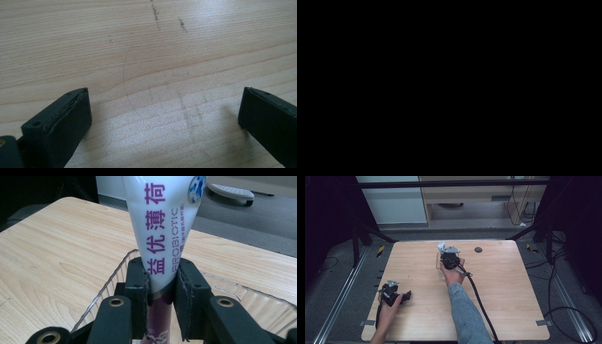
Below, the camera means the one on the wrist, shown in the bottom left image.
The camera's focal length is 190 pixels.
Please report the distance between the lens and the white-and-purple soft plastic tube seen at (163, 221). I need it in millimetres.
76 millimetres

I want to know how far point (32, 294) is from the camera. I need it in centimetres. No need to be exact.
25 centimetres

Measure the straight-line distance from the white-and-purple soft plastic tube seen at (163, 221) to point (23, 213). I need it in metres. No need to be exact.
1.53 metres

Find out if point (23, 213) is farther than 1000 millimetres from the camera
Yes

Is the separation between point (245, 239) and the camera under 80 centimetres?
No

